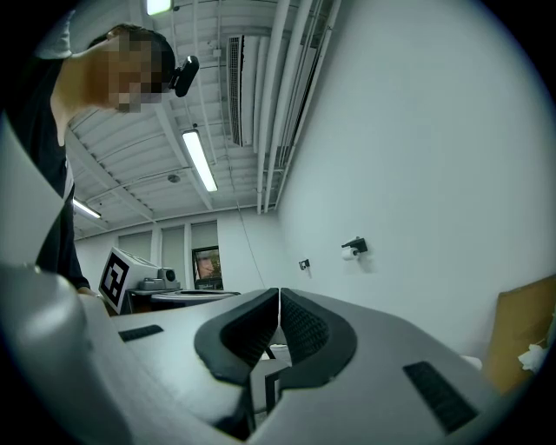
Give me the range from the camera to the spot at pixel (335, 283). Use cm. 123.2 centimeters
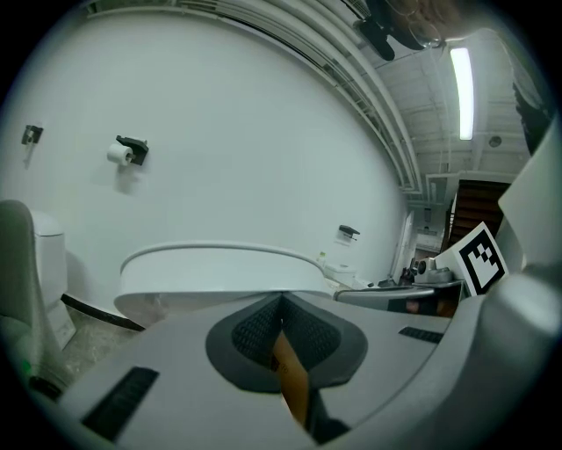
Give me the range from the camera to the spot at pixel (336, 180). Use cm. 114.5 centimeters
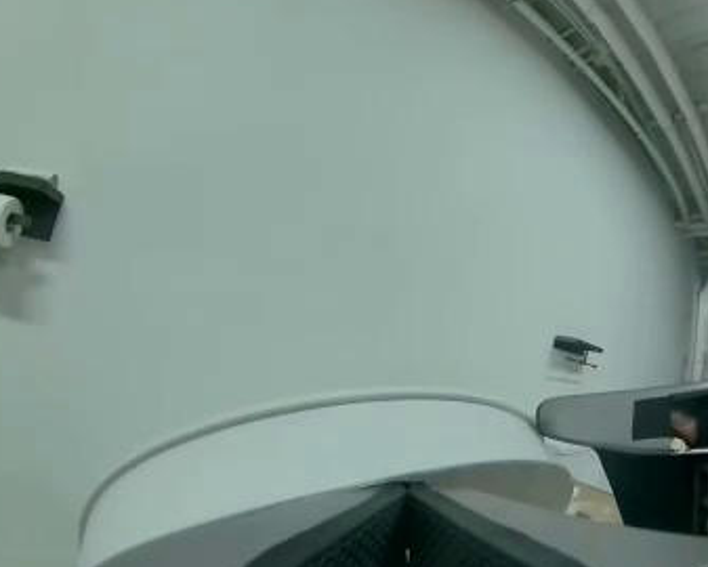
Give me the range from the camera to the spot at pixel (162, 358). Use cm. 59.1 centimeters
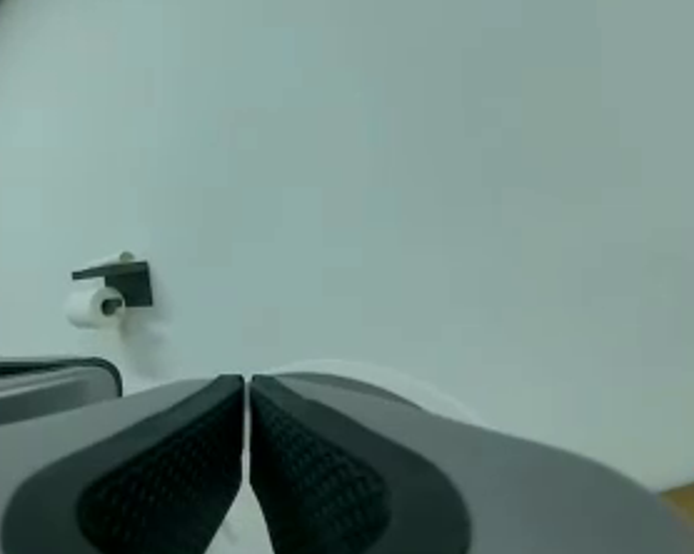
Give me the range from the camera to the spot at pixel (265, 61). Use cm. 55.2 centimeters
